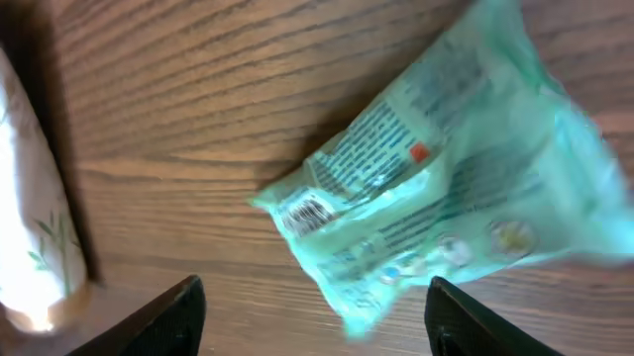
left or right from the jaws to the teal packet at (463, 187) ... right
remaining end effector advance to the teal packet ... 3.5 cm
